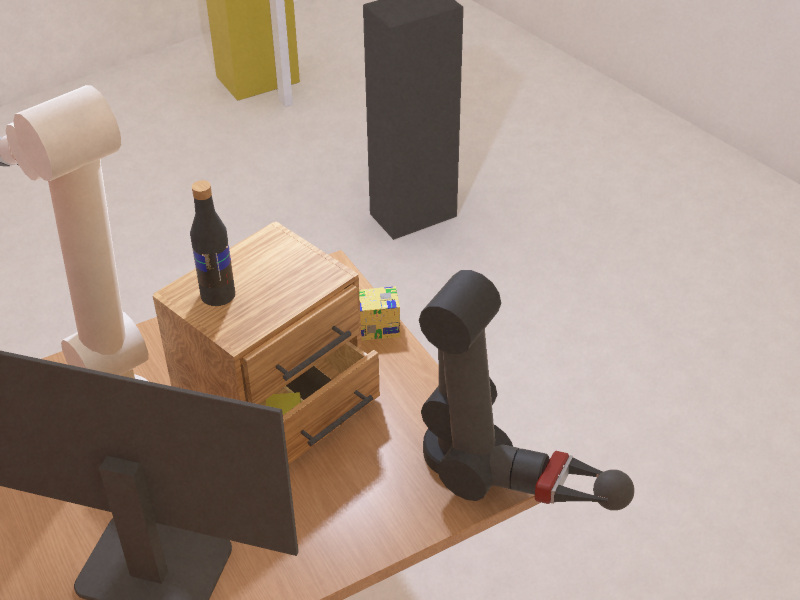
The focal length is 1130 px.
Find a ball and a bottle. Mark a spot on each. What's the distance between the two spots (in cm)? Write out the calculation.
Ball: at (614, 489), depth: about 182.4 cm
Bottle: at (211, 249), depth: about 184.5 cm
Gap in the image plane: about 75.9 cm
Depth gap = 184.5 - 182.4 = 2.1 cm
Distance = sqrt(gap in the image plane^2 + depth gap^2) = sqrt(75.9^2 + 2.1^2) = 75.9 cm
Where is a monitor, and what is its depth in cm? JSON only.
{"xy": [147, 473], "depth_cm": 166.9}
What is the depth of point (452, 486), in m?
1.93
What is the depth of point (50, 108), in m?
1.59
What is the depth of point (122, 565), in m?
1.84
